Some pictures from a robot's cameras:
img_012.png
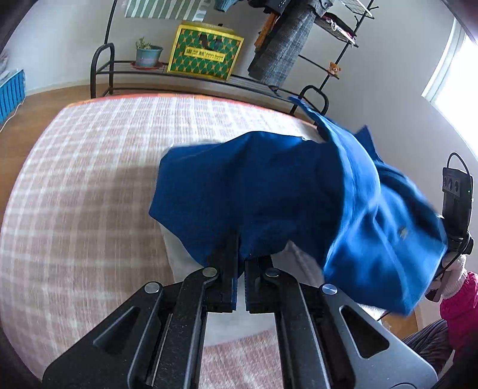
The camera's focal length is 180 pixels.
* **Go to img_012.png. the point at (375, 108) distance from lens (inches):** 42
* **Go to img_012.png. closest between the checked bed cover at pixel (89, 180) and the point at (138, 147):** checked bed cover at pixel (89, 180)
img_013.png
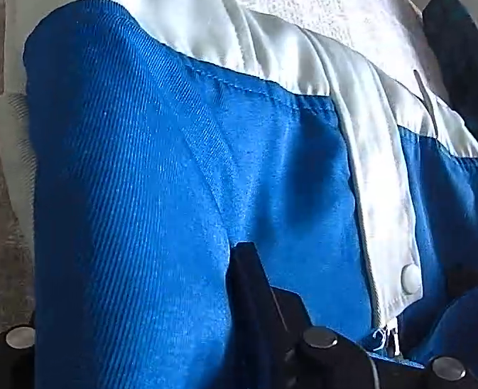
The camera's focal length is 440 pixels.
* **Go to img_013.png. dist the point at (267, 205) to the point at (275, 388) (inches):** 3
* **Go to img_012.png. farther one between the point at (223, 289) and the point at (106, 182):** point at (106, 182)
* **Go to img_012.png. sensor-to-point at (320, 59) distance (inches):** 49
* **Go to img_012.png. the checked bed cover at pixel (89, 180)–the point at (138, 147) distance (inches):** 4
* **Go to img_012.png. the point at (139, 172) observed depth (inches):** 10
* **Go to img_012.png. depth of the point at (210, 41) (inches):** 27
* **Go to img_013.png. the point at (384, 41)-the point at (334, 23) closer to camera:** point at (334, 23)
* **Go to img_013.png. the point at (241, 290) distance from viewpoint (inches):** 4
